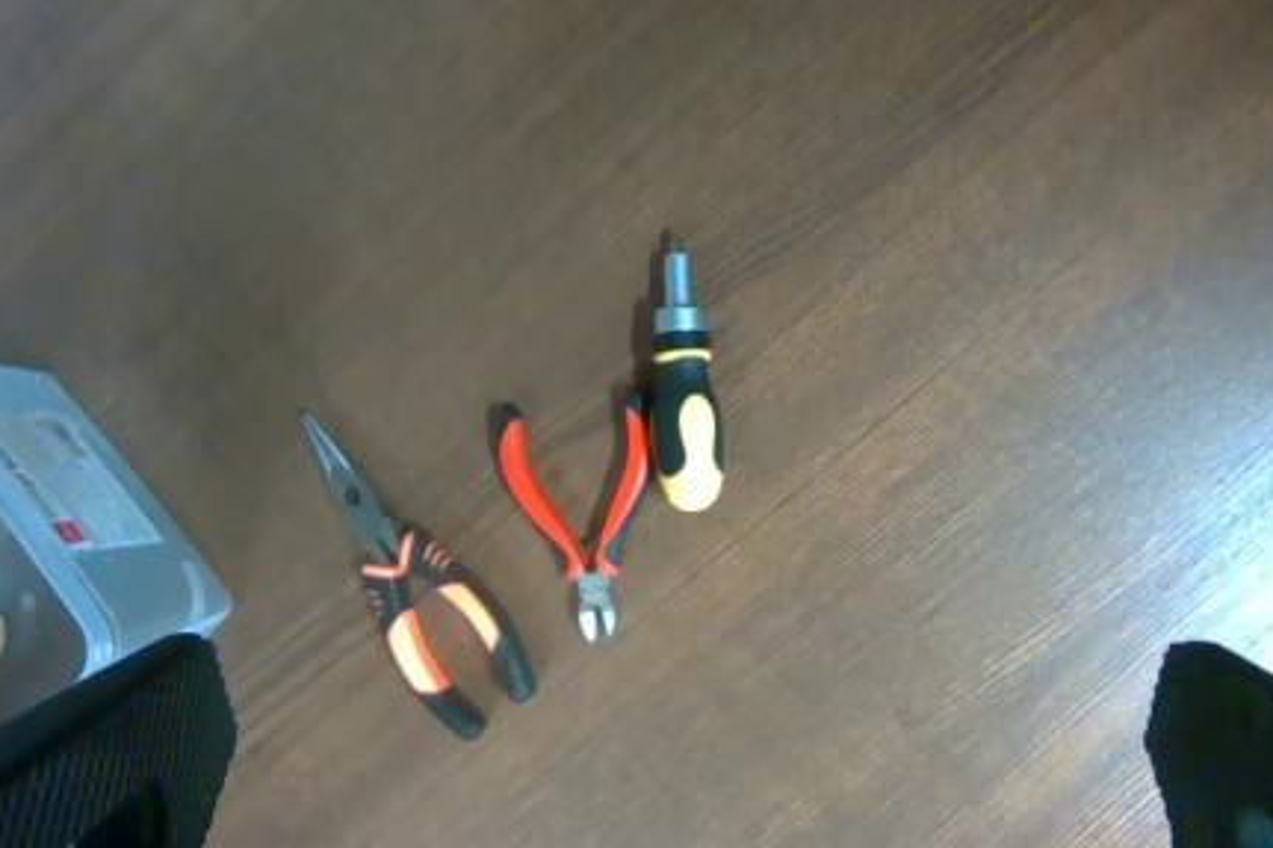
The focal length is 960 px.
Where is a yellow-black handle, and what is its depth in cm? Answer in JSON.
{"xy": [686, 418], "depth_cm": 40.1}
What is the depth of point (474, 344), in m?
0.449
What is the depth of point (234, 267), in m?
0.472
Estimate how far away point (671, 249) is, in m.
0.437
